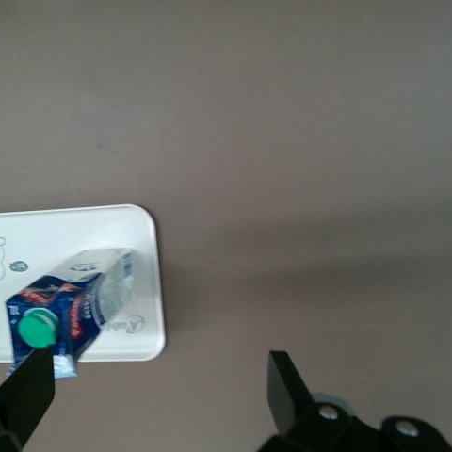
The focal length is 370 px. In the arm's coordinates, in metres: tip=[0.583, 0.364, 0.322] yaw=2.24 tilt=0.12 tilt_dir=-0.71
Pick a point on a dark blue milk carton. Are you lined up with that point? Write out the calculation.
Dark blue milk carton: pixel (61, 311)
Going straight down, the gripper lands at: (208, 238)
Error right in the picture ≈ -0.113 m
Error up in the picture ≈ -0.030 m
Picture right, in the arm's axes = (cos(yaw), sin(yaw)) = (cos(2.24), sin(2.24)) = (-0.620, 0.784)
Picture up, in the arm's axes = (-sin(yaw), cos(yaw)) = (-0.784, -0.620)
Move = error right * picture right + error up * picture up = -0.113 * (-0.620, 0.784) + (-0.030) * (-0.784, -0.620) = (0.094, -0.070) m
New position = tip + move = (0.583, 0.364) + (0.094, -0.070) = (0.677, 0.294) m
Distance to move = sqrt(0.094^2 + (-0.070)^2) = 0.117 m
Lined up (within 0.02 m)? 0.117 >= 0.02, so no
